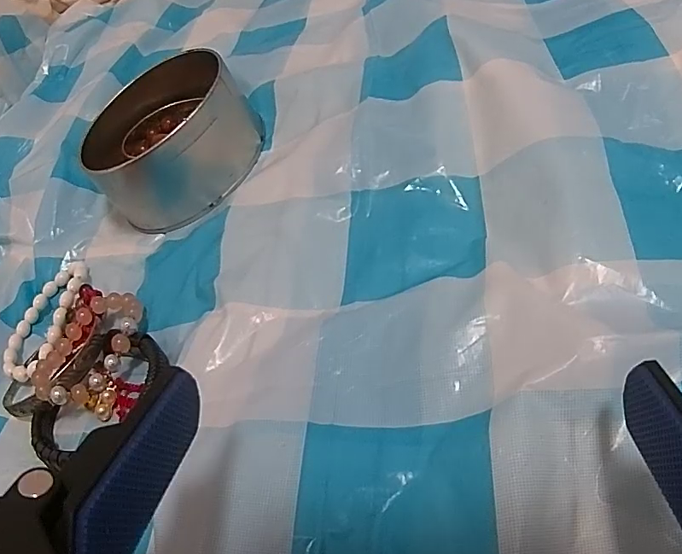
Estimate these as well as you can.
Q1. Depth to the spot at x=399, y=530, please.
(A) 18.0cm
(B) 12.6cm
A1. B

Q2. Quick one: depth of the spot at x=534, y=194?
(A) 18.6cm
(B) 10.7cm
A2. A

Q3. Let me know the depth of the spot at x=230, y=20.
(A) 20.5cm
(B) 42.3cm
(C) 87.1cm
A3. B

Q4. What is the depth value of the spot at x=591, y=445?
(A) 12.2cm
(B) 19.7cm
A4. A

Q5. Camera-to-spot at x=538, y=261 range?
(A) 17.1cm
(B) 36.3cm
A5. A

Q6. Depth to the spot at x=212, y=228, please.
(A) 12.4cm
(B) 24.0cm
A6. B

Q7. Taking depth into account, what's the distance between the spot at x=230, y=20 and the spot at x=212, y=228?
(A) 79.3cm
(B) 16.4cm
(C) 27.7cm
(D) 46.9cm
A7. C

